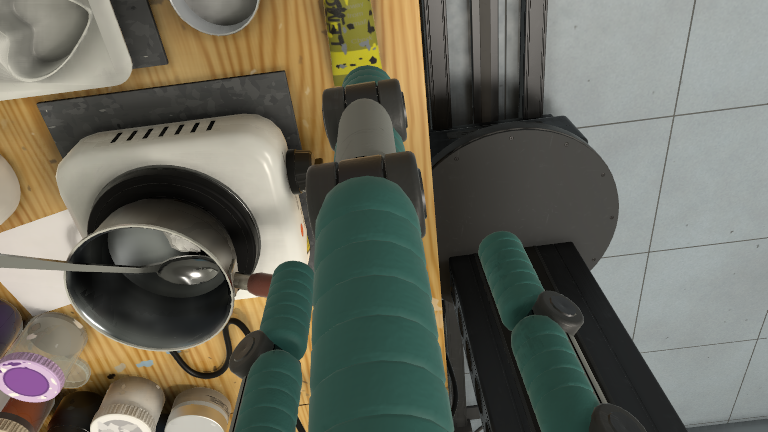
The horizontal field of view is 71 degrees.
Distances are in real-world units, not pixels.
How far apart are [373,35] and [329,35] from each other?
3.0cm

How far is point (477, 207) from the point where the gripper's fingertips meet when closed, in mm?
884

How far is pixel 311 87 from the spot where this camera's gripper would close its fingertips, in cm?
24.2

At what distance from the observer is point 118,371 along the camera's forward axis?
533 mm

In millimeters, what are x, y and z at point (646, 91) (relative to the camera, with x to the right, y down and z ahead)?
(587, -278, 1196)

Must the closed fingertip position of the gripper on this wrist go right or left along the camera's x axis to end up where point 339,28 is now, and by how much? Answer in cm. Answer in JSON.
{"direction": "left", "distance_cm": 3.1}

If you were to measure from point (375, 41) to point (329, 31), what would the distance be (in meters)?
0.032

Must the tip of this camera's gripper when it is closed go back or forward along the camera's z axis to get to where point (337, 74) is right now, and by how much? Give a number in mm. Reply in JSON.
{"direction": "forward", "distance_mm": 206}

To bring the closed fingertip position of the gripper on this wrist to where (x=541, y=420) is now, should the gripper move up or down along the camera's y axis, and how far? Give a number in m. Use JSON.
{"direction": "down", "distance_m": 0.046}

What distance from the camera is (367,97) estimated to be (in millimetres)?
119

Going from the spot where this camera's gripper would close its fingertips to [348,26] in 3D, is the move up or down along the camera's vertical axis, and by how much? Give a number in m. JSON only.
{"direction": "up", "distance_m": 0.130}

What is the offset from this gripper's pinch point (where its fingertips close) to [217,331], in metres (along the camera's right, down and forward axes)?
(-0.112, 0.072, 0.179)

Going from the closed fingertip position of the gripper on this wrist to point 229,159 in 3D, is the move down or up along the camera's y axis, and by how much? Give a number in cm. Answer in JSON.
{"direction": "up", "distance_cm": 4.2}

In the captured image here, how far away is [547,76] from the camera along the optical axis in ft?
3.826

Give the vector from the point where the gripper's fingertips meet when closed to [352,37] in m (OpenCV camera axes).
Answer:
(-0.023, -0.125, 0.184)

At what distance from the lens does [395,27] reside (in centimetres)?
37.0

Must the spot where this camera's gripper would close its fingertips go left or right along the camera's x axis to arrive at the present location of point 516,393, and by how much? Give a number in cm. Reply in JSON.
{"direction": "right", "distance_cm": 19.6}

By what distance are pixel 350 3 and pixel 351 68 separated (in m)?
0.047

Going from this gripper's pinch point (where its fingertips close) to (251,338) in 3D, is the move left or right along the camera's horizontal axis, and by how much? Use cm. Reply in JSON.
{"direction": "left", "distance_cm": 4.3}

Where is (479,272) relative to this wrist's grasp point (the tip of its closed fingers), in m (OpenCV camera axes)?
(0.185, 0.106, 0.872)
